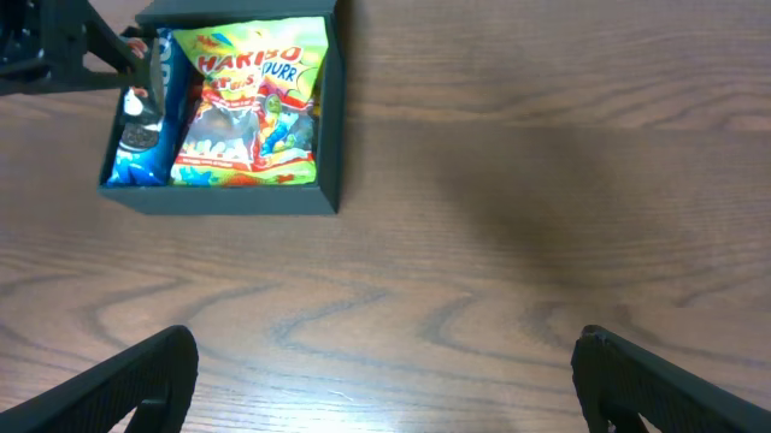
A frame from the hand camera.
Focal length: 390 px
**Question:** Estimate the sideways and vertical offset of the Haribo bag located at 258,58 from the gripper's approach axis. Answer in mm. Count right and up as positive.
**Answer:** [-114, 54]

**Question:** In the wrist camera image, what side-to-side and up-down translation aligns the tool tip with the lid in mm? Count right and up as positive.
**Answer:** [-193, 89]

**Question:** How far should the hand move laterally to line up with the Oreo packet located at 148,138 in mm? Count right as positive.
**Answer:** -204

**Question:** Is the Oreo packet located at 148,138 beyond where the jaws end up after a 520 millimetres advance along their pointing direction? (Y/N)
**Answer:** N

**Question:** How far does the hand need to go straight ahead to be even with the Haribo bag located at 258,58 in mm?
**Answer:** 308

